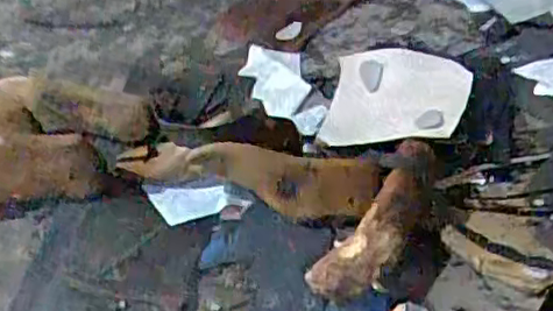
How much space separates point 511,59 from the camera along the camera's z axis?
1039 mm

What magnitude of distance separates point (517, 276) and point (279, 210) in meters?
0.29

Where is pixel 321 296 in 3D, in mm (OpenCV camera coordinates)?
(47, 145, 731)

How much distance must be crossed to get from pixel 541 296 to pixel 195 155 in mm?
427

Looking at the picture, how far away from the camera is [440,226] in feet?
2.54

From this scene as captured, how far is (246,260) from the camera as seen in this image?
785 millimetres

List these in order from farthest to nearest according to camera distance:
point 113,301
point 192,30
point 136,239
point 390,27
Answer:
1. point 192,30
2. point 390,27
3. point 136,239
4. point 113,301

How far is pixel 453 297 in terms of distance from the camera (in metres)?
0.71

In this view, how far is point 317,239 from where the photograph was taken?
0.80m

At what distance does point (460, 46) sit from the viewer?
1077 millimetres

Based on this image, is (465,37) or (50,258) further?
(465,37)

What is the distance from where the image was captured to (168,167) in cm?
88.7

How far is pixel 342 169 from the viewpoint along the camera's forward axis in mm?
840

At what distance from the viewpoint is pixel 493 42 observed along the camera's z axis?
3.535 ft

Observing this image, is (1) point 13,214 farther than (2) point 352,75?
No

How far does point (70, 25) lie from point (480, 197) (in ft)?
2.76

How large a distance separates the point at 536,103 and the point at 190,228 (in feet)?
1.63

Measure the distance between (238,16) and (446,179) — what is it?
830mm

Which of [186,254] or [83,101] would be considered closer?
[186,254]

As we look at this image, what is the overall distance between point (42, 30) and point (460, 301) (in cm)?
97.0

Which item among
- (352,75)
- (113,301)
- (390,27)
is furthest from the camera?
(390,27)

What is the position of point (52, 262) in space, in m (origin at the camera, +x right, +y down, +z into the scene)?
(-0.245, 0.118, 0.789)

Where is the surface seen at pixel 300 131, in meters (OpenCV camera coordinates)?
(0.034, -0.033, 0.964)
